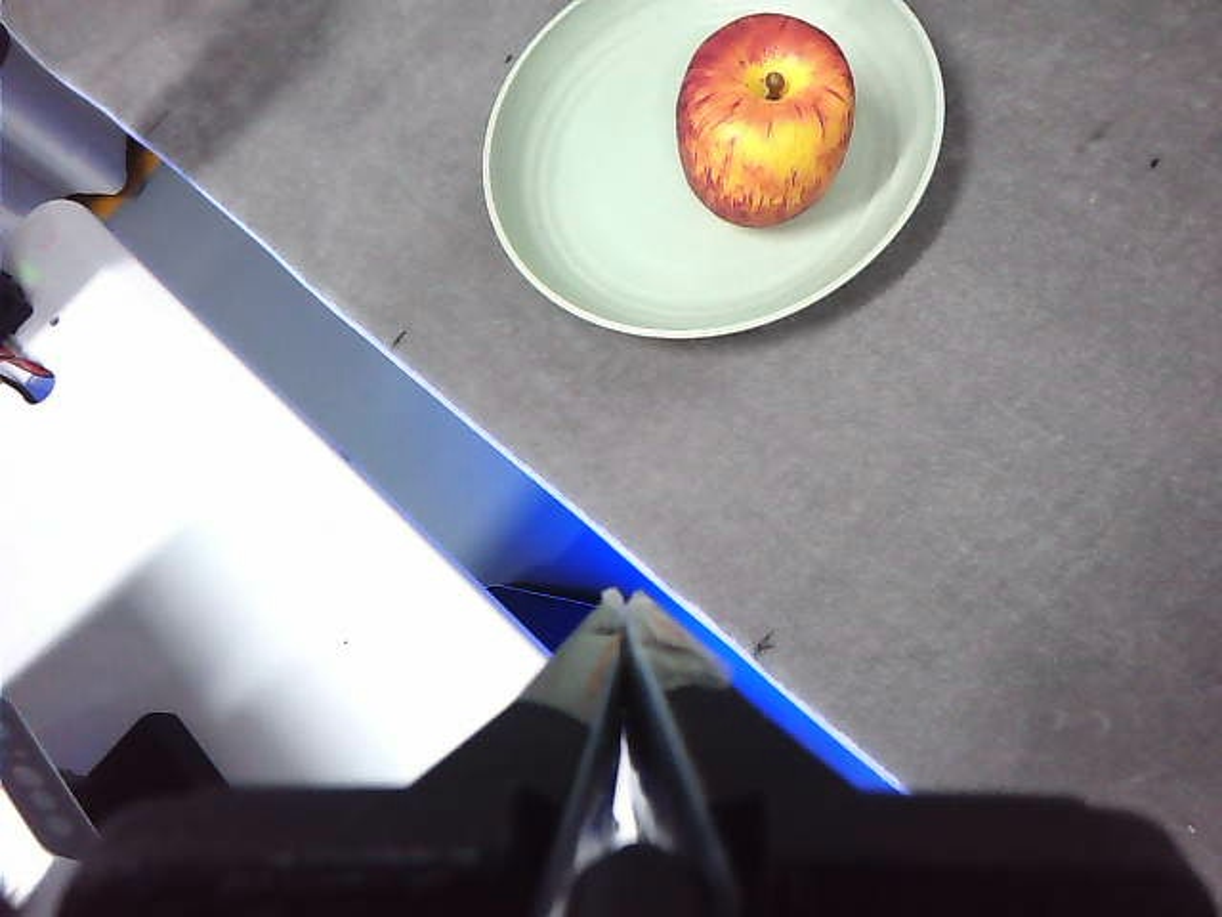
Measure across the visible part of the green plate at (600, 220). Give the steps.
Actual span ≈ 20.0 cm
Opposite edges: (484, 169), (932, 169)
Apparent span = 932 - 484 = 448 px
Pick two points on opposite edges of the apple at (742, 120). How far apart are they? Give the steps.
Actual span ≈ 6.7 cm
Opposite edges: (676, 120), (852, 120)
Apparent span = 852 - 676 = 176 px
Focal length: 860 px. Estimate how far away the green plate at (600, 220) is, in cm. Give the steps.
Distance from the camera = focal length * actual span / apparent span = 860 * 20.0 / 448 = 38.4 cm
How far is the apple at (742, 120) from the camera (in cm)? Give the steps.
Distance from the camera = focal length * actual span / apparent span = 860 * 6.7 / 176 = 32.7 cm
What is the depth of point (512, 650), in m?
0.349
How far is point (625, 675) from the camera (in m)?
0.113
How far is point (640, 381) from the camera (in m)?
0.375
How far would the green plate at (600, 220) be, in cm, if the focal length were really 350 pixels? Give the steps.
Distance from the camera = focal length * actual span / apparent span = 350 * 20.0 / 448 = 15.6 cm
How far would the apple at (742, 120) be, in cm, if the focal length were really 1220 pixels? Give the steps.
Distance from the camera = focal length * actual span / apparent span = 1220 * 6.7 / 176 = 46.4 cm
